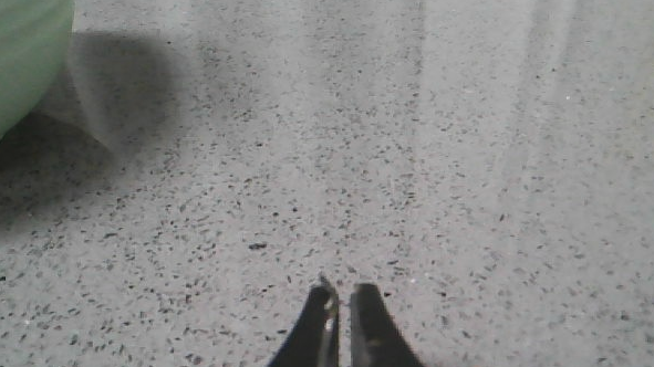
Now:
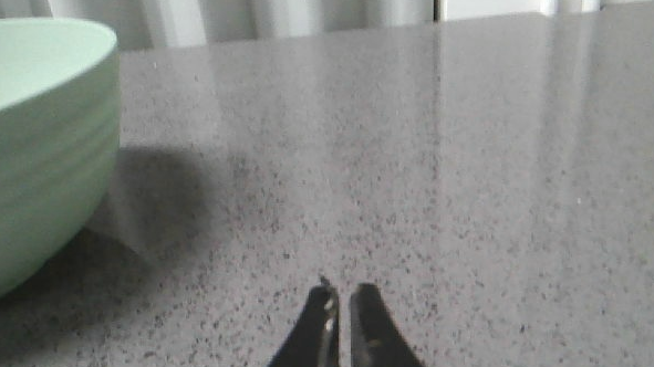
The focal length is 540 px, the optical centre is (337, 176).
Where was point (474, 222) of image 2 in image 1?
[457, 116]
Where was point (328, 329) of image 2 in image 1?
on the gripper
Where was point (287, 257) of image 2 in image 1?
[259, 145]
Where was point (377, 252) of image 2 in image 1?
[355, 142]
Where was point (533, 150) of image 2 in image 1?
[523, 48]
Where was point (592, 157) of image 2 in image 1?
[584, 56]
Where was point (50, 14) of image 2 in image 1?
out of view
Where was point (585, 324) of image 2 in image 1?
[567, 214]
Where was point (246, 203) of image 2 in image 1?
[216, 92]
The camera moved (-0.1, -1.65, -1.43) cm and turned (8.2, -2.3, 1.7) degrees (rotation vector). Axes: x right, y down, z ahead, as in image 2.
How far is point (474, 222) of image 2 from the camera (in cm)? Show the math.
In image 1: (457, 116)
Lens distortion: small
Without the rotation = (457, 116) rotated by (-8.2, 2.3, -1.7) degrees = (478, 189)
Shift in y = 189 - 222 = -33 px
Pixels from centre = 189 - 176 = 13 px
Depth = (focal length * move down - pixels from centre * move ahead) / shift = (540 * (-1.65) - 13 * (-1.43)) / (-33) = (-891 - (-18.59)) / (-33) = -872.41 / (-33) = 26.4 cm
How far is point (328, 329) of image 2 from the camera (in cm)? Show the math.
In image 1: it moves with the camera, so can't triangulate
Depth ~ 9.2 cm
